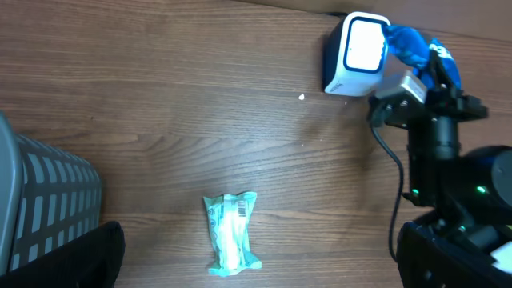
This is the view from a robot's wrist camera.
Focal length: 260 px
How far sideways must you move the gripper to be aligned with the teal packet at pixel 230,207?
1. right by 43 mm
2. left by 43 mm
2
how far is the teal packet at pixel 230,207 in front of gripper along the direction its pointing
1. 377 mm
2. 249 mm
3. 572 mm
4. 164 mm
2
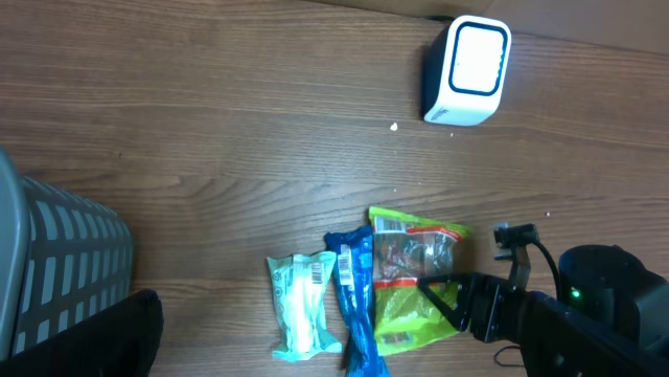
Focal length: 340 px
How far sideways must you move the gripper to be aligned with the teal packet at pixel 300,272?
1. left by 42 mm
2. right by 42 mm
1
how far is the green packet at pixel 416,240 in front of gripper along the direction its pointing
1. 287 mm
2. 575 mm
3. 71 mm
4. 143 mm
1
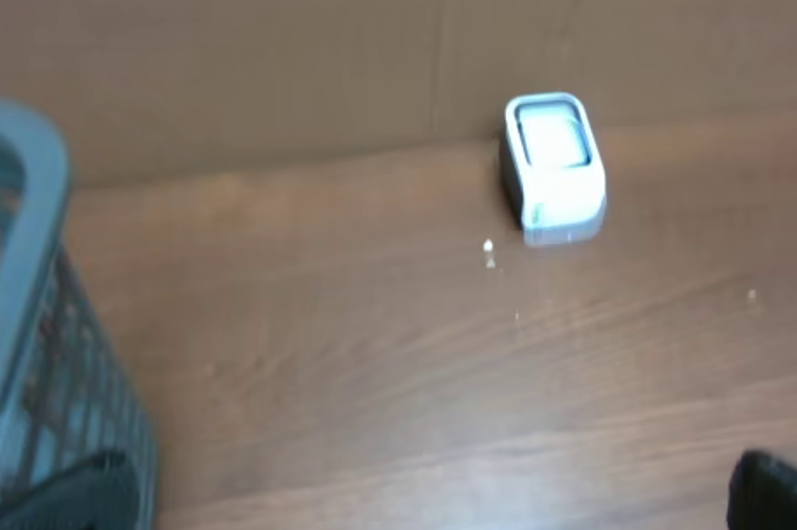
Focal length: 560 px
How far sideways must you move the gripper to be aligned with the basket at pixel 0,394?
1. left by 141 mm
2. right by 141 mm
1
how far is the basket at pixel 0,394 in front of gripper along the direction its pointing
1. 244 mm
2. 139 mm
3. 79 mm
3
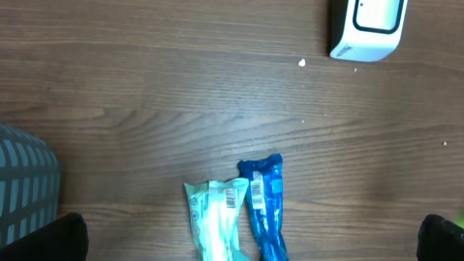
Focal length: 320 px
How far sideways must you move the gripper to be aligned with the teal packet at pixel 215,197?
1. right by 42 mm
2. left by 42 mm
2
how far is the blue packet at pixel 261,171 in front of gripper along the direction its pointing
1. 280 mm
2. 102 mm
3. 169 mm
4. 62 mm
1
